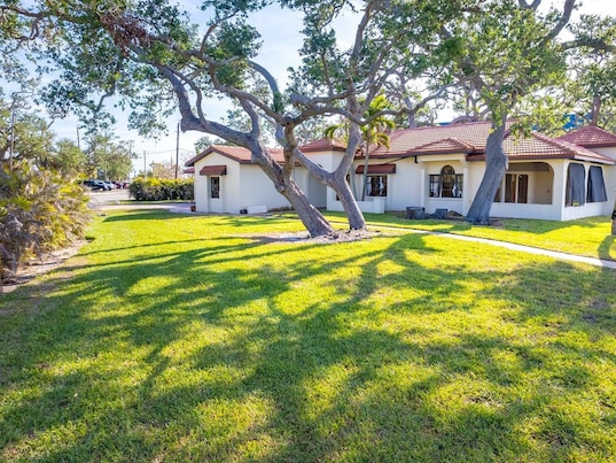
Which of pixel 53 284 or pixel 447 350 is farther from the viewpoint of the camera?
pixel 53 284

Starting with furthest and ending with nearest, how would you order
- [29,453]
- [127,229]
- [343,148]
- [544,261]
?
[343,148] > [127,229] > [544,261] > [29,453]

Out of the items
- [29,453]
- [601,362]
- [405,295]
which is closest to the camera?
[29,453]

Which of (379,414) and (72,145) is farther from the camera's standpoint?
(72,145)

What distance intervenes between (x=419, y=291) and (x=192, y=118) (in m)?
8.22

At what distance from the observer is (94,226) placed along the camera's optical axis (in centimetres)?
1806

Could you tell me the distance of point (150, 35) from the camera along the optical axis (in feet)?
32.0

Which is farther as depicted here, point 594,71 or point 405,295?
point 594,71

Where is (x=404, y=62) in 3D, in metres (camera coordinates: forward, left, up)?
(9.76, -2.26, 3.95)

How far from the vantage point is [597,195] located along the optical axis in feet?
71.4

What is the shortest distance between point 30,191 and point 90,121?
3.13 m

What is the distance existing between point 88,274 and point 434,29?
906cm

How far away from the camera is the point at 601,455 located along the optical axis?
117 inches

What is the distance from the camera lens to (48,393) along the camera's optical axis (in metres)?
4.02

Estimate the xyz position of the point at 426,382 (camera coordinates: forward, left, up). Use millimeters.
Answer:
(4035, -1143, -1450)

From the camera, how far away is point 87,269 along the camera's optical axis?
9.39 metres

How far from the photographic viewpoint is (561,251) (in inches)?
437

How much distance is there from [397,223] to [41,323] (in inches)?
573

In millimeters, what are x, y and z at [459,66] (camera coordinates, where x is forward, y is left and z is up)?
(9858, -3607, 3928)

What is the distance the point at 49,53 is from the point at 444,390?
40.8ft

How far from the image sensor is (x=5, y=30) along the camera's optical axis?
10.1 m

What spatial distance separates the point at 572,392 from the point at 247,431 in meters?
2.96

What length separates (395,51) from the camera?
10262 millimetres
